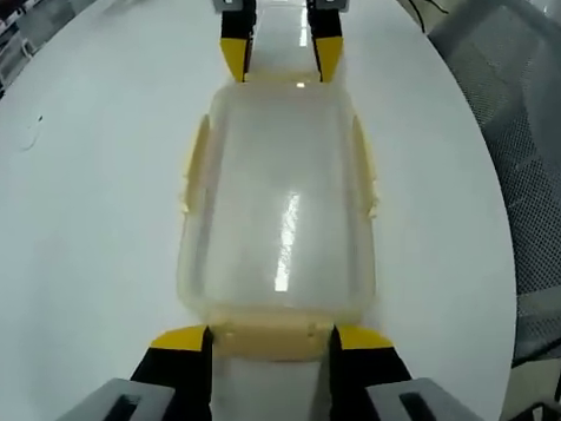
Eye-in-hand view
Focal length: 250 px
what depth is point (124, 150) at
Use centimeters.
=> 19.5 centimeters
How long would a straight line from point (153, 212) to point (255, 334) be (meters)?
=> 0.116 meters
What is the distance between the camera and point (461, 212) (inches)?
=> 5.9 inches
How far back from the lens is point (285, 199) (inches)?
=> 5.5 inches
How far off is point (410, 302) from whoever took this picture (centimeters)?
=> 13.2 centimeters
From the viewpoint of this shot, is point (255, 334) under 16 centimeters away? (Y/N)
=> Y
